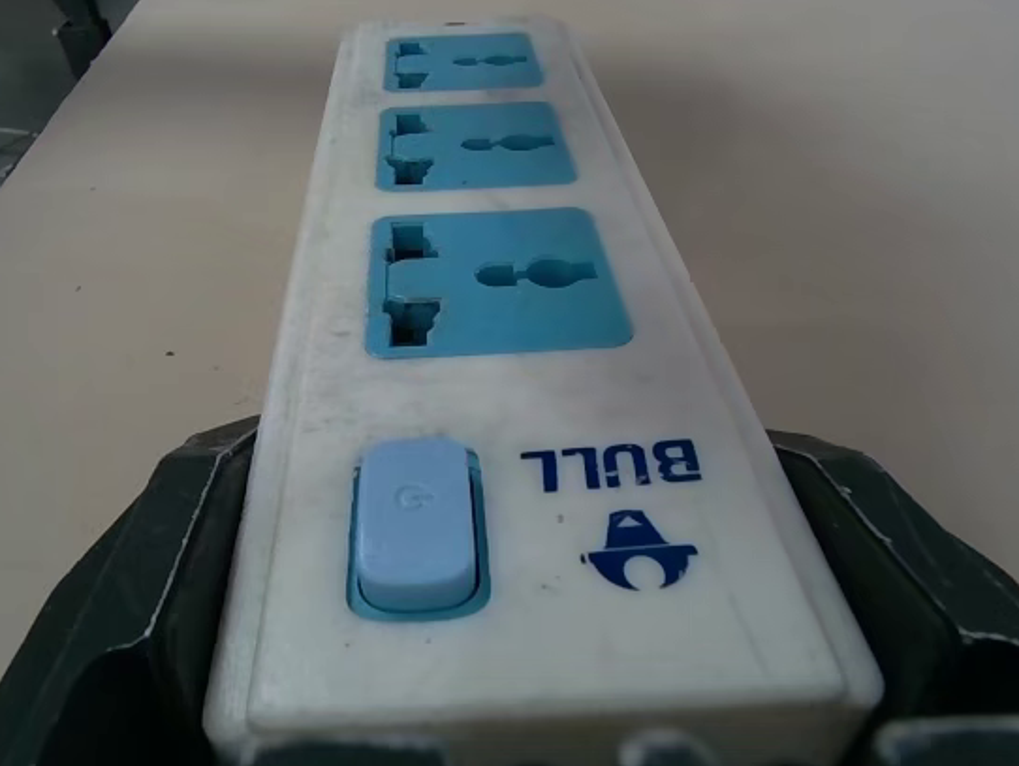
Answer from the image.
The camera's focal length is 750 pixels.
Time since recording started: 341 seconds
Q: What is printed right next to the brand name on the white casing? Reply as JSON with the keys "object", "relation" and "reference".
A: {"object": "dark blue logo", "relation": "next to", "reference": "brand name"}
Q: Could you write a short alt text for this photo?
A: A white power strip with blue sockets sits between the dark jaws of a gripper.
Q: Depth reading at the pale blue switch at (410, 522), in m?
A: 0.067 m
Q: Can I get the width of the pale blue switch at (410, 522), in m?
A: 0.010 m
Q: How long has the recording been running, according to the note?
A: 341 seconds
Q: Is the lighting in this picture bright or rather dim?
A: Rather dim
